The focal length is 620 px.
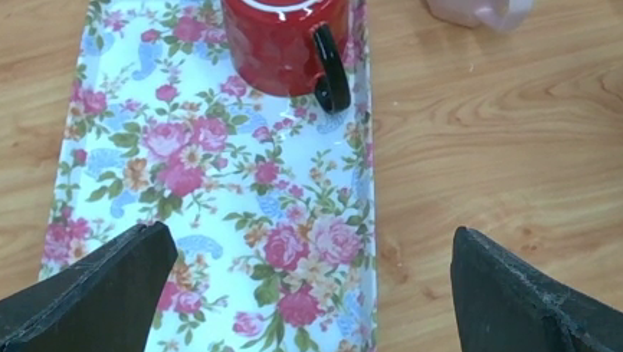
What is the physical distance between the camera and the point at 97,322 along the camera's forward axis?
106mm

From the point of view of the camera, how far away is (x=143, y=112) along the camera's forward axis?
1.479ft

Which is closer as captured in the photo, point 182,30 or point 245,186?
point 245,186

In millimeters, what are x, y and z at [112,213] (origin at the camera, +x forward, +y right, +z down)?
(423, -135, 25)

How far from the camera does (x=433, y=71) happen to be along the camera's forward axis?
0.46 m

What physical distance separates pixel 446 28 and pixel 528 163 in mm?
123

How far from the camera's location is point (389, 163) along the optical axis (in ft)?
1.42

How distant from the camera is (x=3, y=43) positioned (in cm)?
48.3

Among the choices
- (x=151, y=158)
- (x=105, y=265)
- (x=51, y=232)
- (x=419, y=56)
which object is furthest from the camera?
(x=419, y=56)

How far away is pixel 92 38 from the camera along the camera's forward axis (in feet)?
1.54

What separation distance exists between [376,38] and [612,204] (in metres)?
0.20

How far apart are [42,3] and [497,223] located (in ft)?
1.28

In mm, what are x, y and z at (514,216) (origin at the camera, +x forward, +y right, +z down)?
(416, 135, 27)

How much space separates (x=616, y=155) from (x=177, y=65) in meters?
0.32

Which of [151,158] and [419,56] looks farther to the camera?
[419,56]

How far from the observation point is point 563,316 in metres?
0.09

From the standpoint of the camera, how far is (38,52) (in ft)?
1.57

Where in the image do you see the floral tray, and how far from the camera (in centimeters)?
(192, 176), 43.0 centimeters
